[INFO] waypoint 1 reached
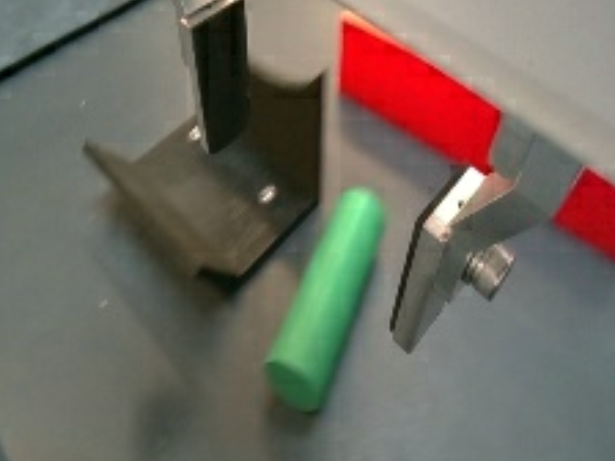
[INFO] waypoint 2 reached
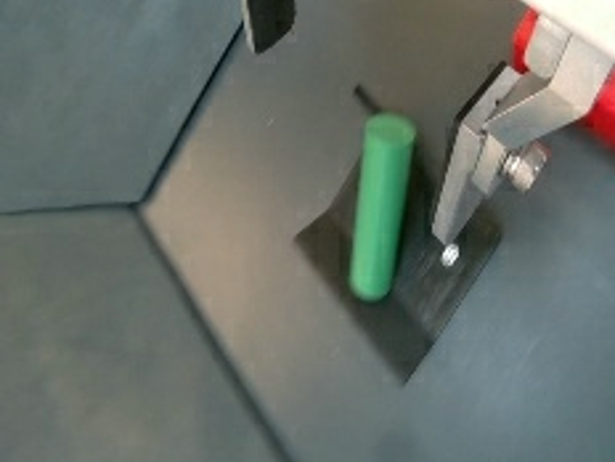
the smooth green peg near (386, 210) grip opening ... 1.3 inches.
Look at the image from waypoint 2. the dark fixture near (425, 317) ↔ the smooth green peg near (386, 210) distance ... 3.3 inches.
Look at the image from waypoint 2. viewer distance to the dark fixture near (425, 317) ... 12.6 inches.
